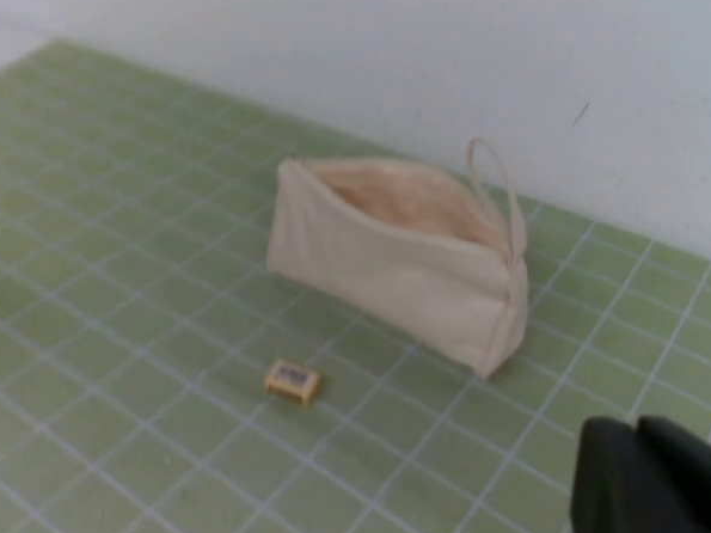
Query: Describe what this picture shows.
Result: An open, pale fabric pouch with a loop at one end sits on a green surface with a light grid, with a small tan block in front of it, a pale wall behind and part of a dark object at the lower right edge.
Query: How much distance separates the camera from the spot at pixel [555, 185] (cm)? Digits only.
Result: 64.6
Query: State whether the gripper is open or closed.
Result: It can't be told, as only a dark, blurry part that may belong to the gripper shows at the lower right edge.
Query: how far apart the eraser at [294, 379] and the pencil case at [398, 255]
(in cm) Digits only.
Result: 10.6
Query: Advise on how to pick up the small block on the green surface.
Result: Grip it gently by two opposite sides and lift it straight up.
